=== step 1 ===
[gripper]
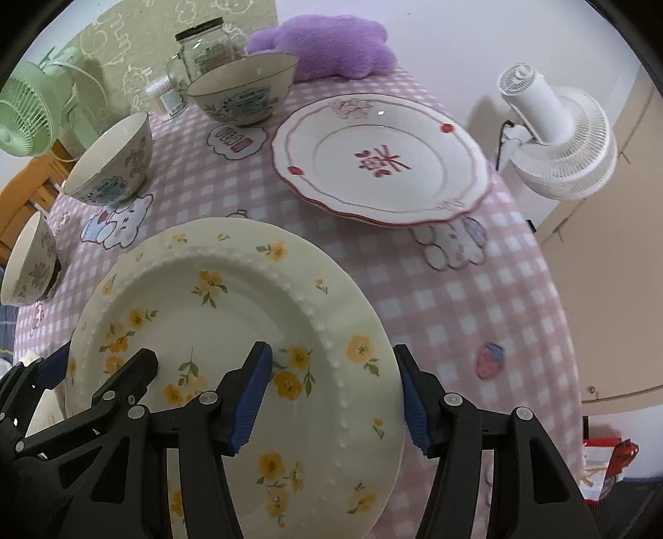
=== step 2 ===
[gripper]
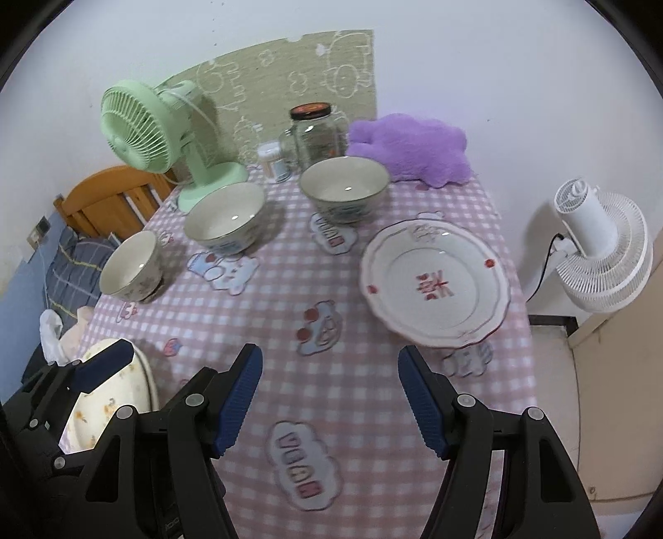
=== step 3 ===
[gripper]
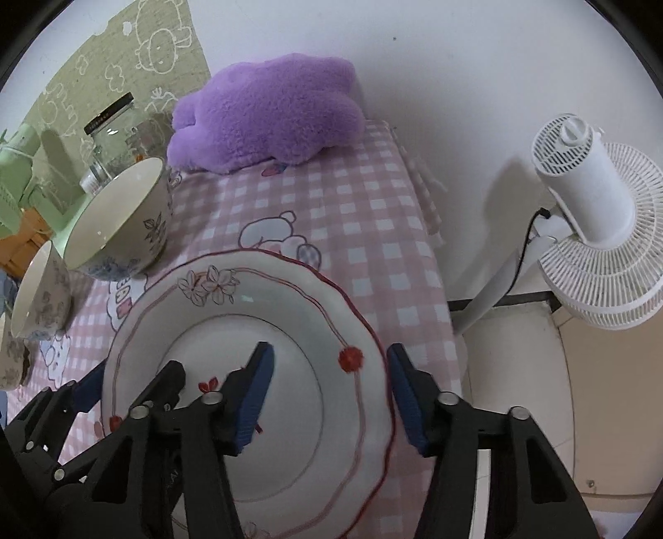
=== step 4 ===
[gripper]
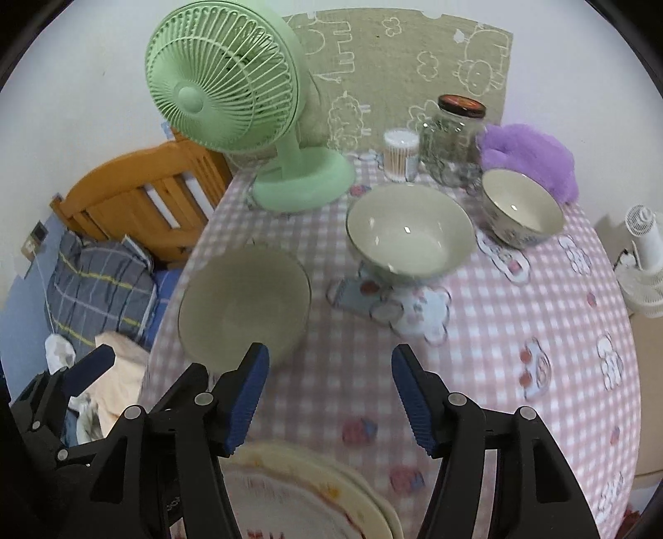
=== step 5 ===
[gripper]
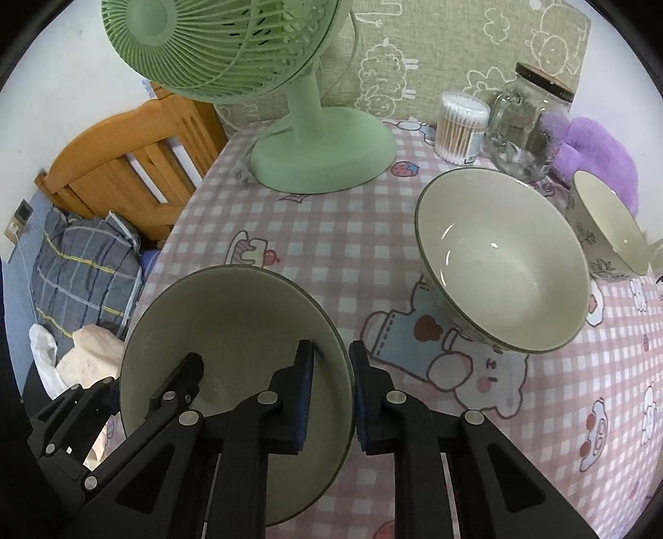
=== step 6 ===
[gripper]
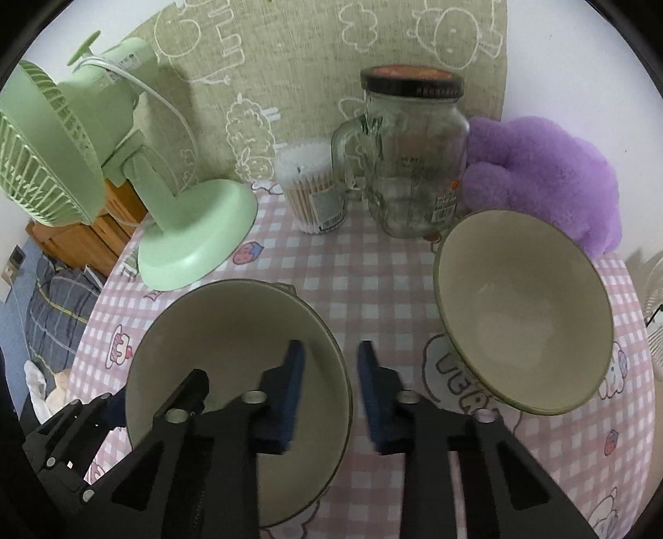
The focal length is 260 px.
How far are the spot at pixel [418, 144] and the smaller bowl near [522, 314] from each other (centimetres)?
Looks like 13.4 cm.

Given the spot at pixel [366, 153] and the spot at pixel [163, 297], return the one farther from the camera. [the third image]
That's the spot at pixel [366, 153].

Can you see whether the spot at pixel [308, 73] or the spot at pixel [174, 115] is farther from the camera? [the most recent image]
That would be the spot at pixel [174, 115].

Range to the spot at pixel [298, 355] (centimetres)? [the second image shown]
Around 26.1 cm.

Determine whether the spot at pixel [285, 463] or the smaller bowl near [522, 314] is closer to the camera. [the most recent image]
The spot at pixel [285, 463], it seems.

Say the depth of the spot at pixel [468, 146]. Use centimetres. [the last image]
It's about 18.8 cm away.

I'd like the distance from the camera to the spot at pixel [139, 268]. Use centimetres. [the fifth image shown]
It's about 57.8 cm away.

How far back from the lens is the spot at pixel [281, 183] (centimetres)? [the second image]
Somewhere near 46.3 cm.

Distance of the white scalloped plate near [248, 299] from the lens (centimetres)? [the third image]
14.3 cm from the camera.

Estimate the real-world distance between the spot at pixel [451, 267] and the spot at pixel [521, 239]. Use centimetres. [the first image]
Just about 8.4 cm.

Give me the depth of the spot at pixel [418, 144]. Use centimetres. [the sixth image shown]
Roughly 14.6 cm.

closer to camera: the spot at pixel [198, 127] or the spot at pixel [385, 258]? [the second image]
The spot at pixel [385, 258] is nearer the lens.

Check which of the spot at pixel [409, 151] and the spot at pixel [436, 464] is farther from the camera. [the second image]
The spot at pixel [409, 151].

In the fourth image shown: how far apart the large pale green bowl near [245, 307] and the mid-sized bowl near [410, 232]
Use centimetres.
I get 19.7 cm.

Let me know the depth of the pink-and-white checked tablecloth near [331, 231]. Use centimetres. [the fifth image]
The depth is 21.5 cm.

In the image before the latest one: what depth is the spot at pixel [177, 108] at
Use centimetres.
The camera is 27.3 cm from the spot at pixel [177, 108].

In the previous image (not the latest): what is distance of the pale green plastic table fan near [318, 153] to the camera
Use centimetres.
The camera is 24.0 cm from the pale green plastic table fan near [318, 153].

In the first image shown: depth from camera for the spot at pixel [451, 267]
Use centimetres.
I'd say 16.2 cm.

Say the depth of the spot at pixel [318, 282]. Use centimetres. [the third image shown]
Roughly 12.8 cm from the viewpoint.

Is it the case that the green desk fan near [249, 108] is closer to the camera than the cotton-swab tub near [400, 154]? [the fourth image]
yes

